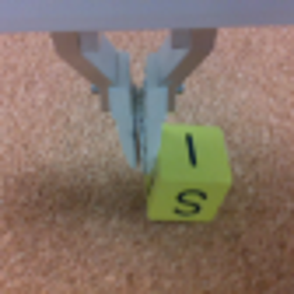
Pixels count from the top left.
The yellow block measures 33 millimeters across.
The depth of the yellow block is 162 millimeters.
